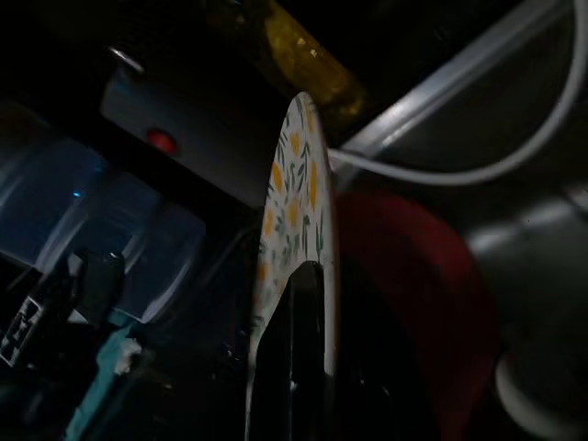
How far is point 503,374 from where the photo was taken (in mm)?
298

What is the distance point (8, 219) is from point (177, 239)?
0.776 feet

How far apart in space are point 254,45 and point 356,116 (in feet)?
0.482

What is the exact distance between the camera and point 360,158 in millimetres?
415

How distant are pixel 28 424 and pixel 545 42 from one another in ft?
1.517

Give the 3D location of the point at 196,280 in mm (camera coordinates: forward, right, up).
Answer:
(564, -148, -102)

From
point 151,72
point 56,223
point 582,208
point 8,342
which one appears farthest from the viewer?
point 56,223

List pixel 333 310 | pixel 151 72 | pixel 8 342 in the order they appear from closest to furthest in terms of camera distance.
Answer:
pixel 333 310 < pixel 8 342 < pixel 151 72

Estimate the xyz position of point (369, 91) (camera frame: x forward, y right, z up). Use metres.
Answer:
(0.429, 0.087, 0.141)

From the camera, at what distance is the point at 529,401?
27.1cm

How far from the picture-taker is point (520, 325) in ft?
1.062

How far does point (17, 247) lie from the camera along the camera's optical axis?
0.507m

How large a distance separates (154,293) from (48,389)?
1.209 feet

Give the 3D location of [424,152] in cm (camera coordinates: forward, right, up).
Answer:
(39.1, 13.6, 6.4)

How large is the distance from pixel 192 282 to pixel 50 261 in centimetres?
19.9

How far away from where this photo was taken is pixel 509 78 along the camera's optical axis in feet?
1.082

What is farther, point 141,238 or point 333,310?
point 141,238

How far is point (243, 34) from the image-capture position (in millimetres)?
436

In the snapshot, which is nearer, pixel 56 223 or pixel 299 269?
pixel 299 269

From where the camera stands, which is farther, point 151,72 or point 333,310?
point 151,72

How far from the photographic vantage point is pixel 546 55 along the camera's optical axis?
0.311 metres

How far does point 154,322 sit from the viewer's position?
1.877 feet

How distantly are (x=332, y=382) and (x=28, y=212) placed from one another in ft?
1.969
